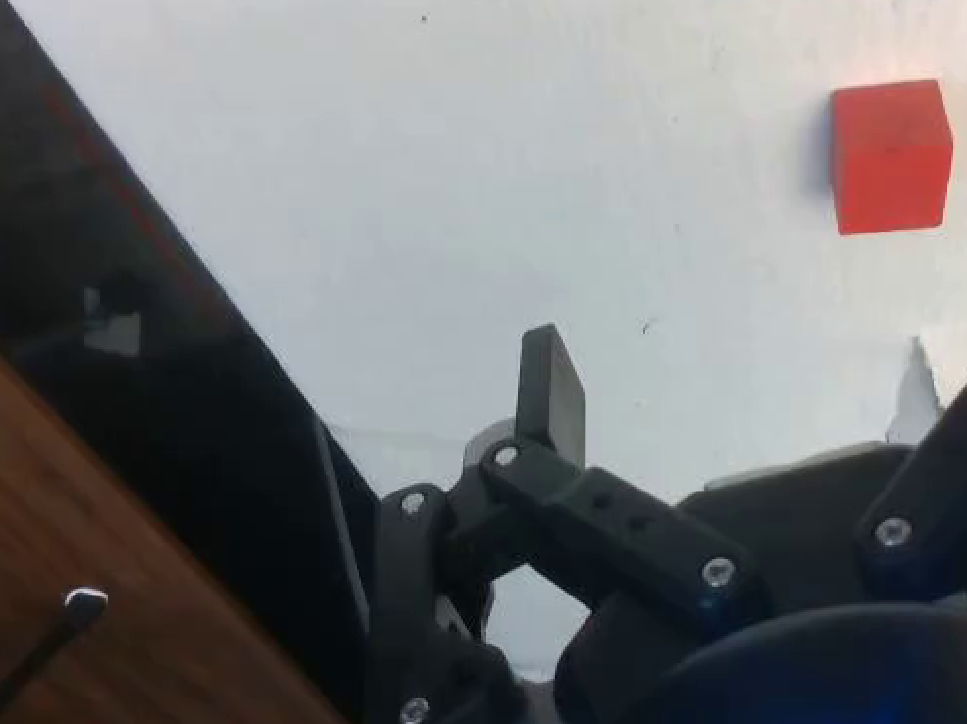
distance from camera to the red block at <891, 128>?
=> 55.1 centimetres
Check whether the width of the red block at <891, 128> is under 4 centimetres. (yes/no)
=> No
